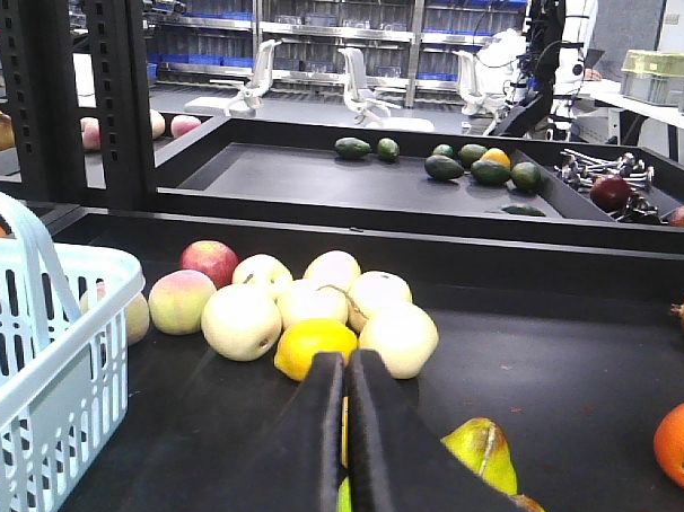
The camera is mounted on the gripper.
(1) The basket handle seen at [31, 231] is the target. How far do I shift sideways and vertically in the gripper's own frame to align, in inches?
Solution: left: 7.2, down: 1.5
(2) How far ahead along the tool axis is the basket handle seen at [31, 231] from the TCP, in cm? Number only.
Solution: 21.7
